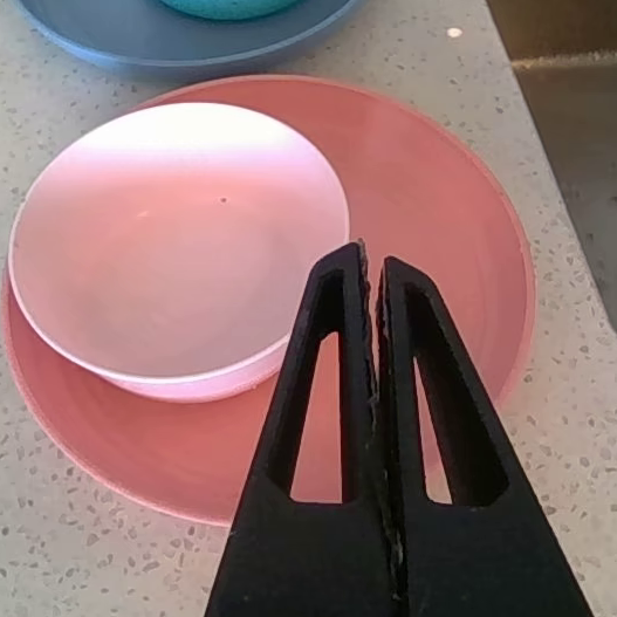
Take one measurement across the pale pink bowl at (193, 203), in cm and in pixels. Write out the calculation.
Real size: about 12.1 cm
Edge pixels: (101, 376), (245, 109)
Size in pixels = sqrt((245 - 101)^2 + (376 - 109)^2) = 303 px
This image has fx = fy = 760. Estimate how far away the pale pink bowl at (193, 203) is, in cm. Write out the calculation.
Depth = focal length * real size / size in pixels = 760 * 12.1 / 303 = 30.3 cm
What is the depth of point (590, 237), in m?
0.605
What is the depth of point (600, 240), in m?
0.602
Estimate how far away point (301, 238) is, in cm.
31.1
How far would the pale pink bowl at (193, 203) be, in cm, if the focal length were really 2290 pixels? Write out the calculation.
Depth = focal length * real size / size in pixels = 2290 * 12.1 / 303 = 91.4 cm
